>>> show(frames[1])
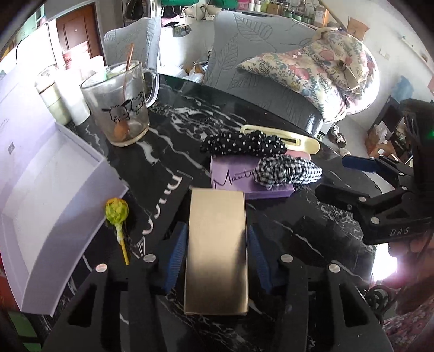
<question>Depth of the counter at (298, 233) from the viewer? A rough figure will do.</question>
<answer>In camera coordinates, the counter at (298, 233) has a depth of 6in.</answer>
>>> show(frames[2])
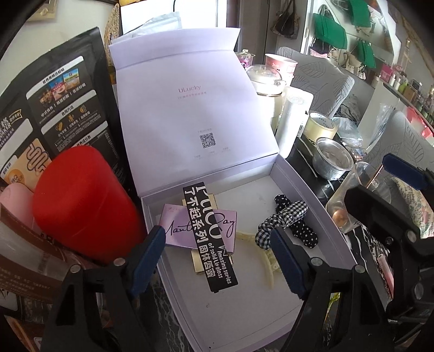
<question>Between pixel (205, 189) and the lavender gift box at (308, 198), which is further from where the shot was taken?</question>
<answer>Of the lavender gift box at (308, 198) and pixel (205, 189), the more distant from the viewpoint is the lavender gift box at (308, 198).</answer>
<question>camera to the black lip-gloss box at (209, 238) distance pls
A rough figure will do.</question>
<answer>The black lip-gloss box at (209, 238) lies at roughly 6in from the camera.</answer>
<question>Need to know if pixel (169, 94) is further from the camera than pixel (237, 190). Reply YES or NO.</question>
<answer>NO</answer>
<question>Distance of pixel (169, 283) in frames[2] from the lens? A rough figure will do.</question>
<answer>The z-distance from the camera to pixel (169, 283) in frames[2] is 6in.</answer>
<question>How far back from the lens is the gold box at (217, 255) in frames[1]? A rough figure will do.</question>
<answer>The z-distance from the camera to the gold box at (217, 255) in frames[1] is 4in.</answer>
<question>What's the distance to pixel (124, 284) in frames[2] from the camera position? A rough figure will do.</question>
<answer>The estimated depth of pixel (124, 284) in frames[2] from the camera is 2in.</answer>
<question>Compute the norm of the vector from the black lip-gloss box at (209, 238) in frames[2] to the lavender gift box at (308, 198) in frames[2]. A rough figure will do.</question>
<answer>The estimated distance from the lavender gift box at (308, 198) in frames[2] to the black lip-gloss box at (209, 238) in frames[2] is 6in.</answer>
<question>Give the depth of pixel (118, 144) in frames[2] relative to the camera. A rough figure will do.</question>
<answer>Along the camera's viewing axis, pixel (118, 144) in frames[2] is 9in out.</answer>
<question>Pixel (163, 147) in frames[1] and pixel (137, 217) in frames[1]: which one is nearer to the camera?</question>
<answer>Of pixel (137, 217) in frames[1] and pixel (163, 147) in frames[1], the one nearer the lens is pixel (137, 217) in frames[1].</answer>
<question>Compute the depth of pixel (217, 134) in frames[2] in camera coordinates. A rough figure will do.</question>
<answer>Measured from the camera, pixel (217, 134) in frames[2] is 9in away.</answer>
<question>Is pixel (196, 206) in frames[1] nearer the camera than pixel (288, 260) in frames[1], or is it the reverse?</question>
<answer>Between pixel (196, 206) in frames[1] and pixel (288, 260) in frames[1], the one that comes first in depth is pixel (288, 260) in frames[1].</answer>
